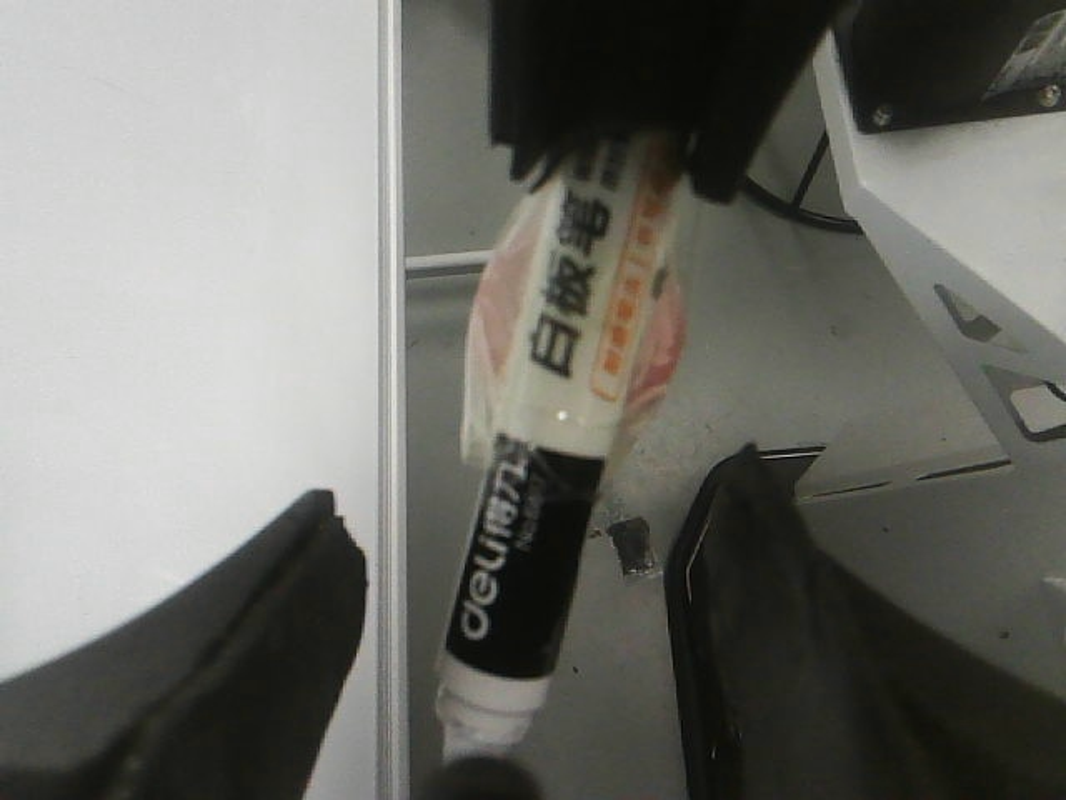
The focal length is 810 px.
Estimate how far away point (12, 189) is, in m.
0.290
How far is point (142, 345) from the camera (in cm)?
31.5
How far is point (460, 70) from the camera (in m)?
1.324
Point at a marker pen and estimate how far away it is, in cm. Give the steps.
Location: (597, 265)
Endpoints: (491, 753), (622, 138)
Size in the image = sqrt((622 - 491)**2 + (753 - 138)**2) = 629 px
Real size ~ 7.8 cm
Distance = focal length * real size / size in the image = 810 * 7.8 / 629 = 10.0 cm
